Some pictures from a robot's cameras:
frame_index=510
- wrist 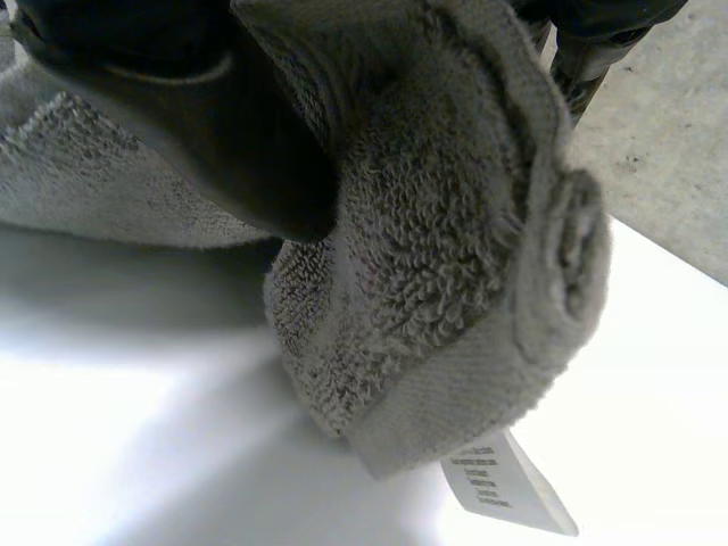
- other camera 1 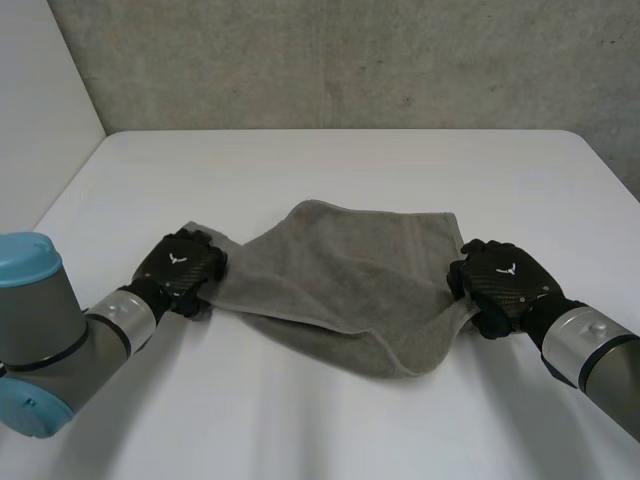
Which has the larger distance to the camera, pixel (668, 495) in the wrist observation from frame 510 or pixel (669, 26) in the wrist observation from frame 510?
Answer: Pixel (669, 26) in the wrist observation from frame 510.
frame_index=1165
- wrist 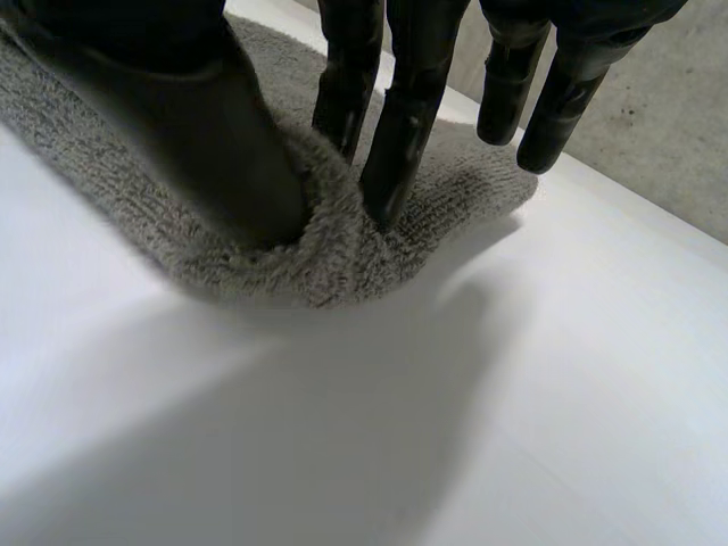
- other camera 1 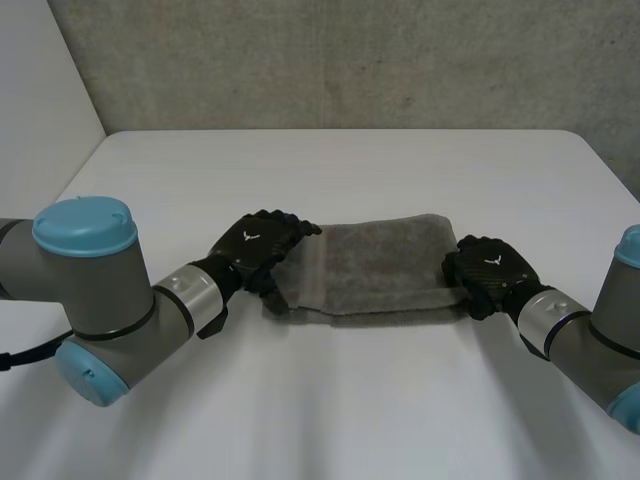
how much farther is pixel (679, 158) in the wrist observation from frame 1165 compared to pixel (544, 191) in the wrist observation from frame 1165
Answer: 104 mm.
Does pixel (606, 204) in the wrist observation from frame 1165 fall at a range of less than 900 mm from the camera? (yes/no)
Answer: Yes.
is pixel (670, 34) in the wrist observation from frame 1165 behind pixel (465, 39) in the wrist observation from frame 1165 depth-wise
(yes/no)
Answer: No.
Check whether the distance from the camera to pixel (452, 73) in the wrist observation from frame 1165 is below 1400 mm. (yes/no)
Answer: Yes.
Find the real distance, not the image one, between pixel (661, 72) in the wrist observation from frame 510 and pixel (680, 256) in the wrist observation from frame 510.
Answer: 241 mm.
